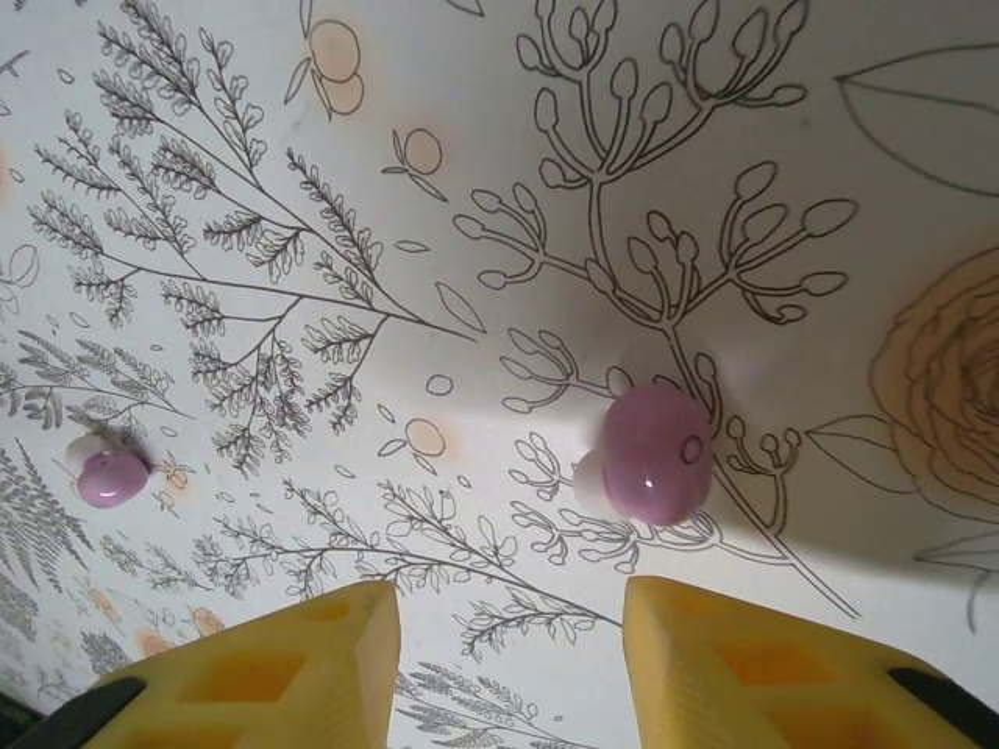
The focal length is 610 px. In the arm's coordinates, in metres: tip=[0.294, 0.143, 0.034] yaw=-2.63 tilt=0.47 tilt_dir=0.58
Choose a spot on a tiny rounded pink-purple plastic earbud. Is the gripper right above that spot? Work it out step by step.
Tiny rounded pink-purple plastic earbud: pixel (647, 472)
Spot straight below the gripper: (571, 509)
Gap right in the picture: about 0.015 m
Gap up in the picture: about 0.020 m
Picture right, in the arm's axes = (cos(yaw), sin(yaw)) = (cos(-2.63), sin(-2.63)) = (-0.872, -0.490)
Picture up, in the arm's axes = (-sin(yaw), cos(yaw)) = (0.490, -0.872)
Move = gap right * picture right + gap up * picture up = 0.015 * (-0.872, -0.490) + 0.020 * (0.490, -0.872) = (-0.003, -0.025) m
Target = tip + move = (0.294, 0.143) + (-0.003, -0.025) = (0.291, 0.118) m
Distance to move = sqrt((-0.003)^2 + (-0.025)^2) = 0.025 m
Lined up (within 0.02 m)? 0.025 >= 0.02, so no
